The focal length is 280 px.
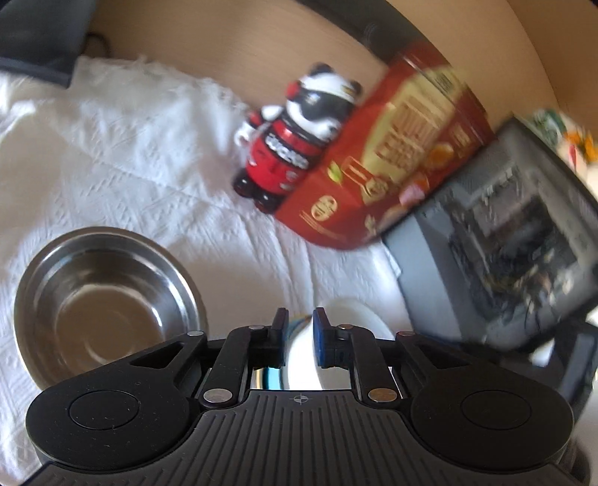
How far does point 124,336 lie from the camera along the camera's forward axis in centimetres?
21.8

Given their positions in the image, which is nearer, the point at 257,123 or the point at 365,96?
the point at 365,96

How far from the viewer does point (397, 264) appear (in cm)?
53.0

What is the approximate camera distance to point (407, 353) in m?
0.081

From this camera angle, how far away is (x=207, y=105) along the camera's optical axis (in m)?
0.386

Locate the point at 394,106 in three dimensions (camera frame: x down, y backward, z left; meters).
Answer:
(-0.173, -0.301, -0.116)

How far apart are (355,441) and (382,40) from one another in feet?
1.552

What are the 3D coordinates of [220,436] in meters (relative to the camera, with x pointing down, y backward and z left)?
(0.039, -0.046, 0.017)

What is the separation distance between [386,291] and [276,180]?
0.947 feet

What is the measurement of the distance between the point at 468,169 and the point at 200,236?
476mm

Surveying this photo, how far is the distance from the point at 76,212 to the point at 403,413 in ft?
1.179

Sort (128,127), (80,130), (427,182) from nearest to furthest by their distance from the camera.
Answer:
(80,130)
(128,127)
(427,182)

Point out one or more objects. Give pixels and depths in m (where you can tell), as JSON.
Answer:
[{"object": "white bowl", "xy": [351, 317]}, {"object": "steel bowl", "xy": [101, 302], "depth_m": 0.217}, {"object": "white cloth", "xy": [142, 148], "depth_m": 0.336}]

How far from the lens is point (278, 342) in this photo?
10.3 centimetres

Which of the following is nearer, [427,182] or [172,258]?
[172,258]

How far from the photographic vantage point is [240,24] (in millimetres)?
317

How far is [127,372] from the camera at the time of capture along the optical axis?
6.0cm

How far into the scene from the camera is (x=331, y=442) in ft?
0.150
